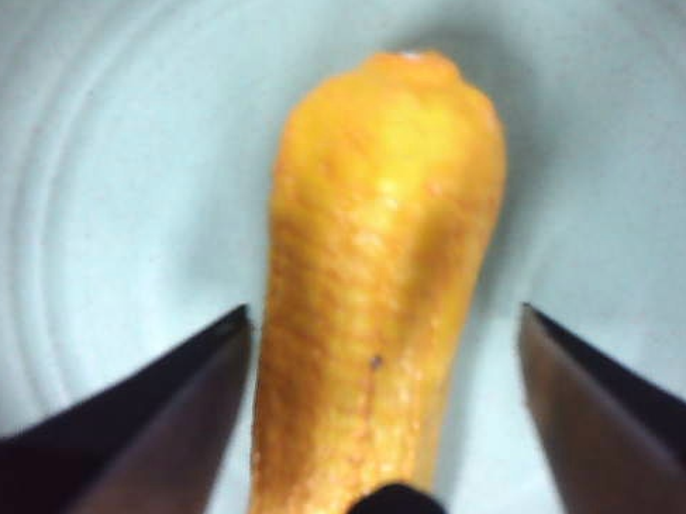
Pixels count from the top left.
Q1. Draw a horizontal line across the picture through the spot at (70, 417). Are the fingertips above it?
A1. Yes.

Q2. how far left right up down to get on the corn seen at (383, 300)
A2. 0.000 m left and 0.019 m up.

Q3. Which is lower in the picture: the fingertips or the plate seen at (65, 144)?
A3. In the picture, the fingertips appear lower than the plate seen at (65, 144).

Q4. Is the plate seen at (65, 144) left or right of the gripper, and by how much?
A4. That's 0.068 m left.

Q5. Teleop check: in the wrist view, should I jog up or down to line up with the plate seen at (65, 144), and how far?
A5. Go 0.034 m up.

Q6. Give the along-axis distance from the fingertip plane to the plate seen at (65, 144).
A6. That'd be 0.016 m.

